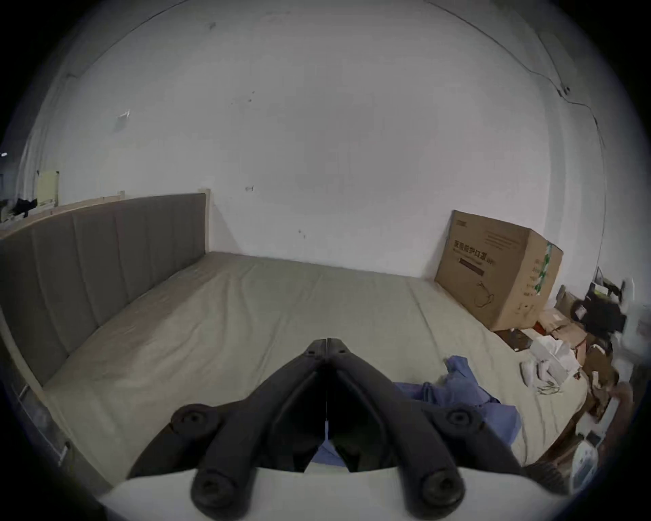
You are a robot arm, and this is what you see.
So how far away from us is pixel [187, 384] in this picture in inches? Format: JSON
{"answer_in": 11.2}

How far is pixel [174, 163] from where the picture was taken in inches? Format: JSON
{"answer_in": 34.0}

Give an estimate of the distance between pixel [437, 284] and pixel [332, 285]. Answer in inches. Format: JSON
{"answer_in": 29.0}

